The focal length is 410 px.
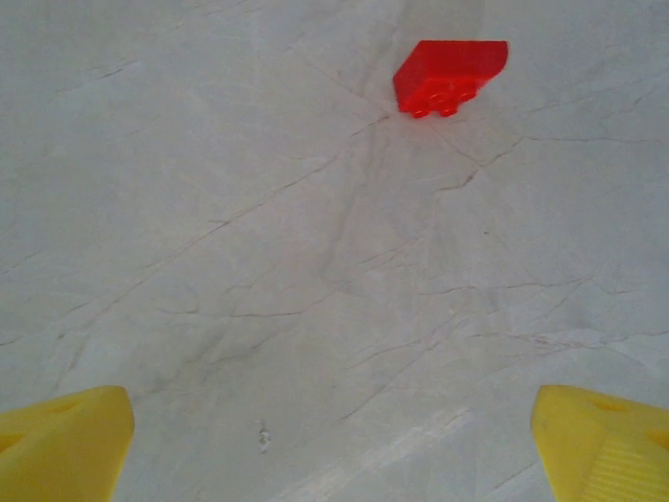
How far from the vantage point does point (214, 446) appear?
163 millimetres

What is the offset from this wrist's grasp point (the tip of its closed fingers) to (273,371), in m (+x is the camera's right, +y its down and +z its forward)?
(-0.024, 0.015, 0.081)

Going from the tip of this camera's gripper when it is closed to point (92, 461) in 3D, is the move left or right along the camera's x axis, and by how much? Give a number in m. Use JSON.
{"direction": "left", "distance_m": 0.047}

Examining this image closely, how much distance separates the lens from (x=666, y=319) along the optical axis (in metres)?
0.235

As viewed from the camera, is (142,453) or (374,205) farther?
(374,205)

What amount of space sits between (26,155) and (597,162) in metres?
0.289

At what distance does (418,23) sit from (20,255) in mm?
218

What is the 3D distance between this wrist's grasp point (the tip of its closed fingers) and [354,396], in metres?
0.093

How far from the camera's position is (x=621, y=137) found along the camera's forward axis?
9.75 inches

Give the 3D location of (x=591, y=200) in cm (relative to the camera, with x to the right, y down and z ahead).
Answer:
(15.1, -3.0, 23.4)

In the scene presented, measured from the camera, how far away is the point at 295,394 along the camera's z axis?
174mm

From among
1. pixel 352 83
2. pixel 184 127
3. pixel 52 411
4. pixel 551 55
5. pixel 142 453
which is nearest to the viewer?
pixel 52 411

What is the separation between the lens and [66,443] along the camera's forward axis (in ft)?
0.235

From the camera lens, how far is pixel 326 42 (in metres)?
0.204

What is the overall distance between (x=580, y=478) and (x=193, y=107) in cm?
18.4

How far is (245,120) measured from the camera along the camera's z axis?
0.612ft

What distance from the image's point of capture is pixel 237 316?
17.3 cm

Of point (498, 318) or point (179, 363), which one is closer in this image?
point (179, 363)

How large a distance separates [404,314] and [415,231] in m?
0.041

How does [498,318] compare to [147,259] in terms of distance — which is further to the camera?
[498,318]

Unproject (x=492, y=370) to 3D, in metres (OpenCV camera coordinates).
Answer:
(0.081, 0.058, 0.201)

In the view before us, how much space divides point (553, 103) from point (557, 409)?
0.212 metres

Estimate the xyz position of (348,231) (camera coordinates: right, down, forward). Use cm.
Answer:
(0.9, -1.0, 19.2)

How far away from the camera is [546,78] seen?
0.783 ft

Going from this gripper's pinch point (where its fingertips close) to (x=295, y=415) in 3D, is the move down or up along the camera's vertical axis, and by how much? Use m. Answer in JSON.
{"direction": "down", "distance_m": 0.034}

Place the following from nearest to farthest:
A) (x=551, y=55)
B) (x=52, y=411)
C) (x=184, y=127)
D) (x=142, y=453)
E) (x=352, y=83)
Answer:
1. (x=52, y=411)
2. (x=142, y=453)
3. (x=184, y=127)
4. (x=352, y=83)
5. (x=551, y=55)

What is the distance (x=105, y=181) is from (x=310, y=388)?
0.400 ft
